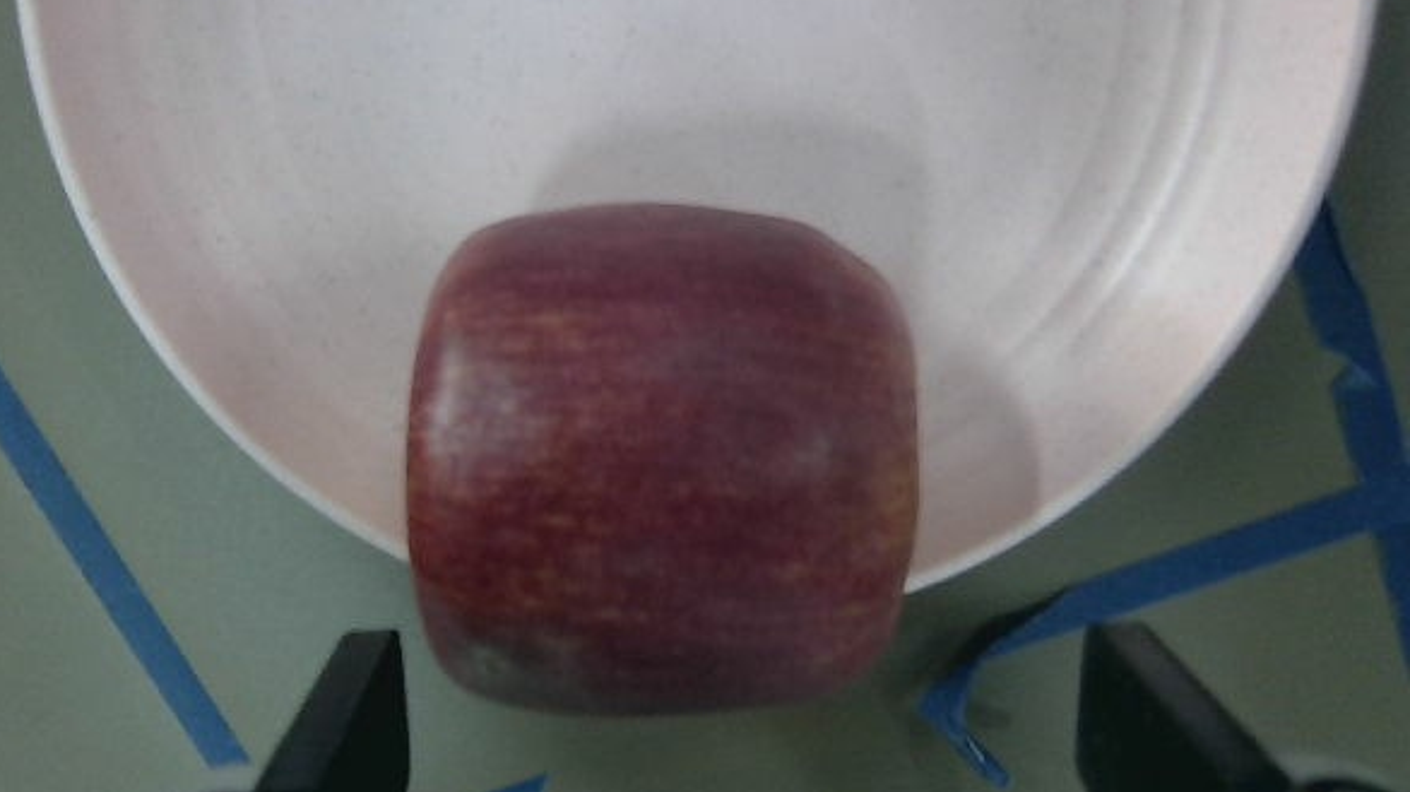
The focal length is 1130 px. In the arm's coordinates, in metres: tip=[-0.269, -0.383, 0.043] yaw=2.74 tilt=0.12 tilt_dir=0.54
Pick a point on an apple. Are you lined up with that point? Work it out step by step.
Apple: pixel (665, 446)
Spot straight below the gripper: (740, 654)
Gap right in the image ≈ -0.008 m
Gap up in the image ≈ 0.038 m
Image right, in the arm's axes = (cos(yaw), sin(yaw)) = (cos(2.74), sin(2.74)) = (-0.920, 0.391)
Image up, in the arm's axes = (-sin(yaw), cos(yaw)) = (-0.391, -0.920)
Move = gap right * image right + gap up * image up = -0.008 * (-0.920, 0.391) + 0.038 * (-0.391, -0.920) = (-0.007, -0.038) m
New position = tip + move = (-0.269, -0.383) + (-0.007, -0.038) = (-0.276, -0.421) m
Distance to move = sqrt((-0.007)^2 + (-0.038)^2) = 0.039 m
Lined up (within 0.02 m)? 0.039 >= 0.02, so no
